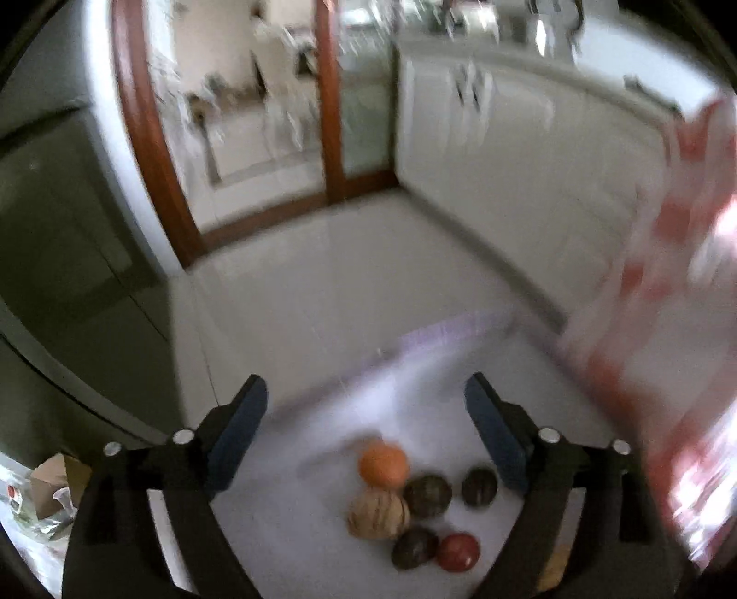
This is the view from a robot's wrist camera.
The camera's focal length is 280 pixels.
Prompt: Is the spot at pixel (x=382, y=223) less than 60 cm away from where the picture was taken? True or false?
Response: false

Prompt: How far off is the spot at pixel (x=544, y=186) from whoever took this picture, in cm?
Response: 62.1 cm

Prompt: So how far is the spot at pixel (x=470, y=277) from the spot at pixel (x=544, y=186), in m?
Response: 0.390 m

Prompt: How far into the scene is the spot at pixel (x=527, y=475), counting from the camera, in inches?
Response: 2.3 in

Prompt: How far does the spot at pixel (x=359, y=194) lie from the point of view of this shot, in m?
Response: 1.326 m

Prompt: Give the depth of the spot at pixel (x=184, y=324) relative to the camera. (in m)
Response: 0.726 m

